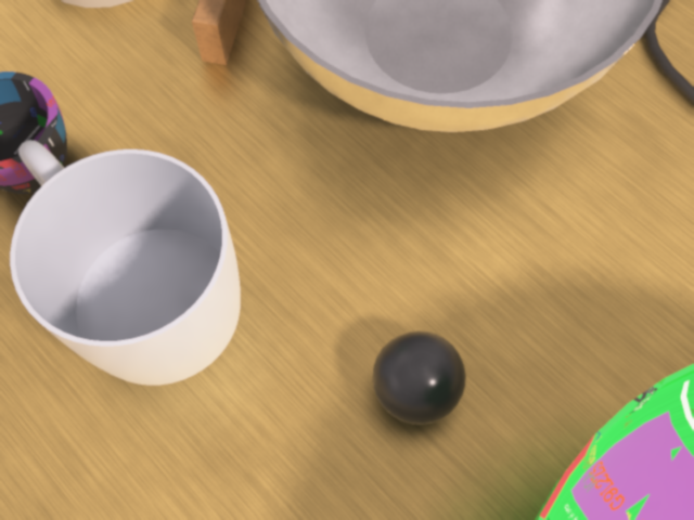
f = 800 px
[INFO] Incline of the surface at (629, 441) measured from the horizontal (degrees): 67°
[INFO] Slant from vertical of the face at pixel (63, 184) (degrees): 0°
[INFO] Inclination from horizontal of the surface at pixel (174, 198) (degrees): 87°
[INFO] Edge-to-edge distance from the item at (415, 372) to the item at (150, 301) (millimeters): 65 millimetres
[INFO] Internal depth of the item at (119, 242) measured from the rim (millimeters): 65 millimetres
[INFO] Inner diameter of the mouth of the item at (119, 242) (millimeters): 79 millimetres
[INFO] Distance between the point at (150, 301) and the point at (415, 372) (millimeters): 129 millimetres
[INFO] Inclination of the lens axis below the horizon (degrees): 67°
